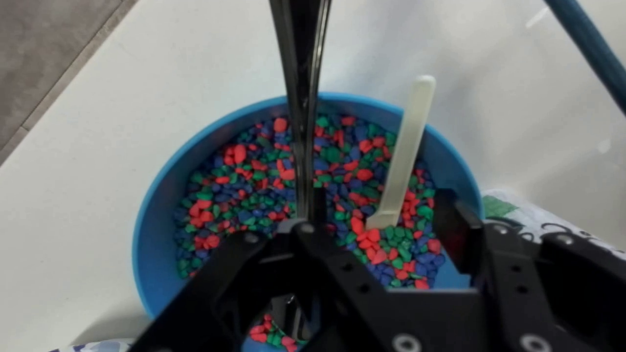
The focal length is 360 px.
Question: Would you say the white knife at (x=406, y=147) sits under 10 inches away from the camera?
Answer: Yes.

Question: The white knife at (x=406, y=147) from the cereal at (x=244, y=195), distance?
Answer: 3.6 inches.

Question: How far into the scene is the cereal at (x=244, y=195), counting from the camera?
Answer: 7.8 inches.

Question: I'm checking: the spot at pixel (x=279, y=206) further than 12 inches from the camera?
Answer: No.

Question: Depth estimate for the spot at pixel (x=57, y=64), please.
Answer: 38.1 inches.

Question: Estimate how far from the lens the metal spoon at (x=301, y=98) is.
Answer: 5.3 inches.

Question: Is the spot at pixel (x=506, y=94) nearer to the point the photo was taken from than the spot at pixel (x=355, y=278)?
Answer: No.

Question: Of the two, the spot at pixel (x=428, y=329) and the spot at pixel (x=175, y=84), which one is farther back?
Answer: The spot at pixel (x=175, y=84).

